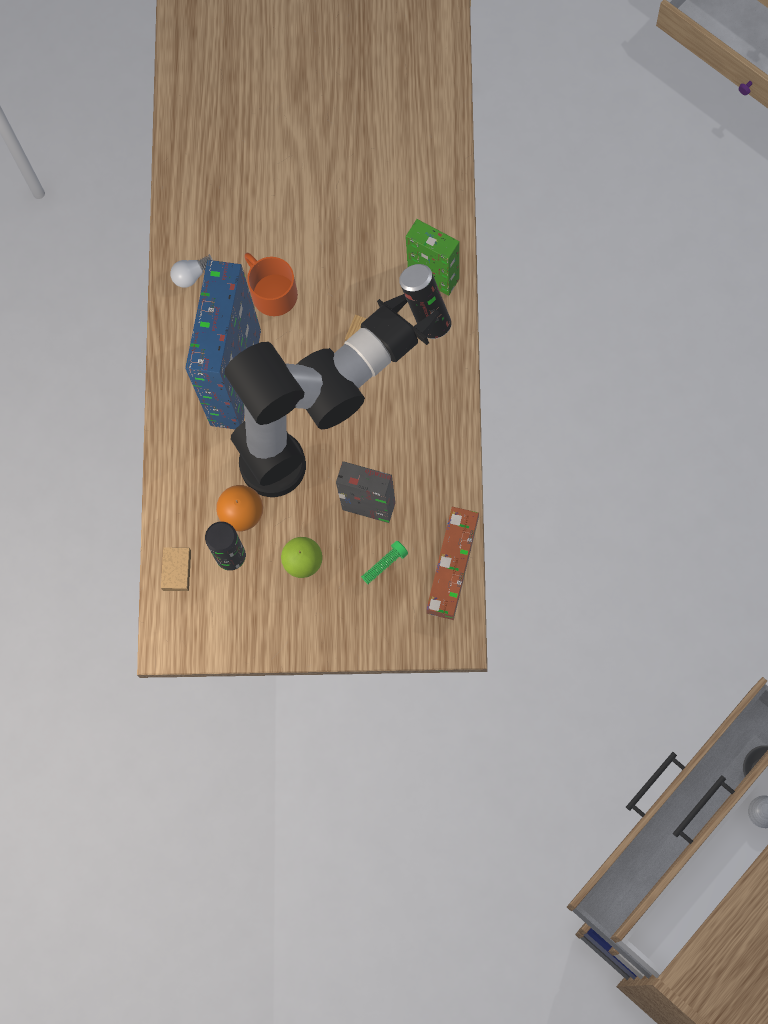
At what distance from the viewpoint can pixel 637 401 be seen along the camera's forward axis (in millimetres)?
3883

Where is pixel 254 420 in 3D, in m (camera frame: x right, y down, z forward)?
(-0.204, -0.144, 2.731)

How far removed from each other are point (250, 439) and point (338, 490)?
0.173m

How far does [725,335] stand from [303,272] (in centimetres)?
120.9

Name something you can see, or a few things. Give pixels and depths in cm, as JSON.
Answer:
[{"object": "box", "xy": [176, 569], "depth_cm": 296.4}, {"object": "can", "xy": [425, 298], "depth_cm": 271.8}]

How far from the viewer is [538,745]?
3687mm

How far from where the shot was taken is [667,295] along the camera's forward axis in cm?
394.7

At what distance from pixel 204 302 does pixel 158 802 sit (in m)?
1.317

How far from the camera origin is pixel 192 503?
3.017m

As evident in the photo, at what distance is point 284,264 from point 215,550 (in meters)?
0.548

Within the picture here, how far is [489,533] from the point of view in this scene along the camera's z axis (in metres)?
3.815

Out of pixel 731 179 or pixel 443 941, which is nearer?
pixel 443 941

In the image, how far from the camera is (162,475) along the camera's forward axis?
3033 millimetres

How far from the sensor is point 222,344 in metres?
2.779

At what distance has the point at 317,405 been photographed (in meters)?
2.689

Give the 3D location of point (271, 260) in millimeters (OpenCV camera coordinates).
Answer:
(-198, -443, 3062)

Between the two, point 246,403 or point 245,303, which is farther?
point 245,303

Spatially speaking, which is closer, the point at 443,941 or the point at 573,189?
the point at 443,941
